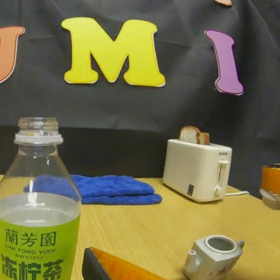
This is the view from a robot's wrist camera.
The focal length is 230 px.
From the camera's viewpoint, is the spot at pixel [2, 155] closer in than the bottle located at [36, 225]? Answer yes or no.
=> No
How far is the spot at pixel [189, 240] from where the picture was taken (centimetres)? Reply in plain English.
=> The spot at pixel [189, 240] sits 37.0cm from the camera.
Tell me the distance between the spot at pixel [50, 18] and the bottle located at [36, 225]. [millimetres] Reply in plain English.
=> The estimated distance from the bottle located at [36, 225] to the spot at pixel [50, 18] is 874mm.
